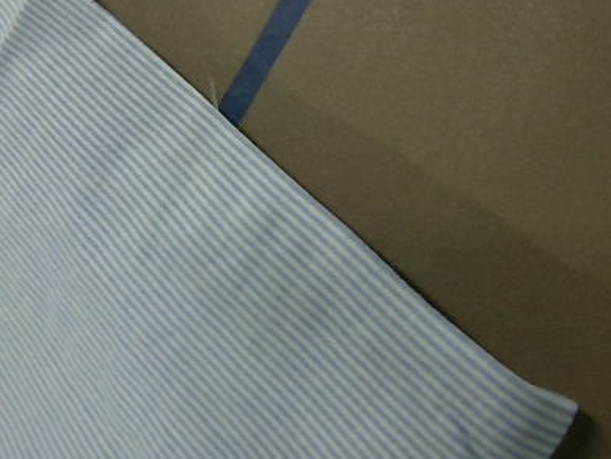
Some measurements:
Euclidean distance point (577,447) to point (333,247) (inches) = 3.0
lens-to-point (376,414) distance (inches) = 7.1
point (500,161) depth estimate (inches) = 7.0
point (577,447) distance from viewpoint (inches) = 6.4
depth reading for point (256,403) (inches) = 7.9
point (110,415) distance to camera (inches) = 8.7
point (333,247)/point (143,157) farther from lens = point (143,157)
